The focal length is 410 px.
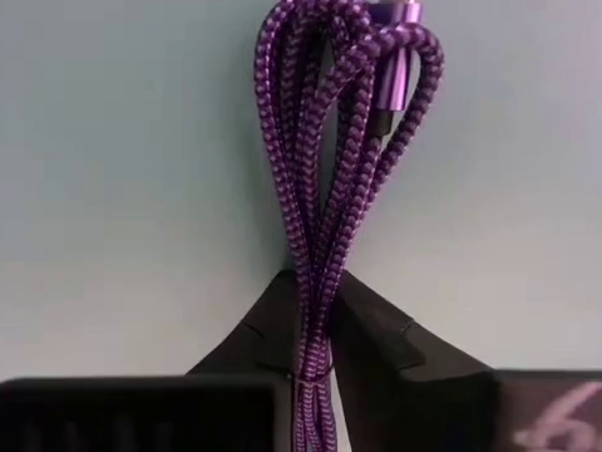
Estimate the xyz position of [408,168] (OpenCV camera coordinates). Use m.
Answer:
(0.024, -0.013, 0.092)

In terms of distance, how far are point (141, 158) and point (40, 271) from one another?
1.70 inches

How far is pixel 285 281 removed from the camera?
3.80 inches

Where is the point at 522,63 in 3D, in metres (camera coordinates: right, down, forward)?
(0.044, -0.032, 0.082)

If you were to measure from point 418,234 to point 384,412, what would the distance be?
0.158 ft

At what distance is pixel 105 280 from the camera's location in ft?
0.338

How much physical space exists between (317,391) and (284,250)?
0.036 metres

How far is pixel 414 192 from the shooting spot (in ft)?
0.312

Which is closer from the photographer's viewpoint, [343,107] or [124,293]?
[343,107]

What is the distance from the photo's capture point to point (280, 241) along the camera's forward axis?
0.329ft

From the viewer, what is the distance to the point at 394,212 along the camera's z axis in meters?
0.098

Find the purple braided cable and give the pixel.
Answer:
[336, 150]

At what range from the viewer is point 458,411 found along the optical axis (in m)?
0.044

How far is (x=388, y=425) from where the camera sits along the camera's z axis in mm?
63

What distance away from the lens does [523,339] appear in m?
0.120

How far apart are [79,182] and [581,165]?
11.3 cm

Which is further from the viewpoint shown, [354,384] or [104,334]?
[104,334]

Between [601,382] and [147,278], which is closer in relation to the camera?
[601,382]
